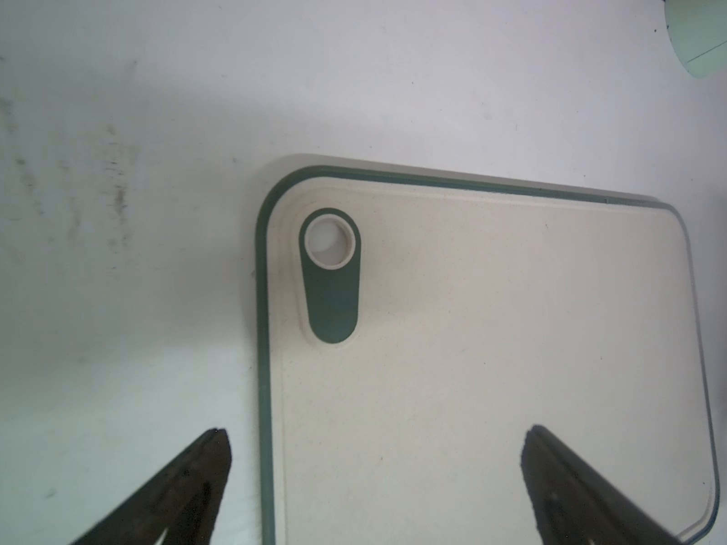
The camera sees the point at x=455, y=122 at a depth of 7.8 inches.
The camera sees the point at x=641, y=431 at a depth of 9.4 inches.
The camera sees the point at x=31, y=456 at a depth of 4.7 inches.
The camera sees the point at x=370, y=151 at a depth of 6.9 inches.
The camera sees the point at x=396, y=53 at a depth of 7.3 inches.
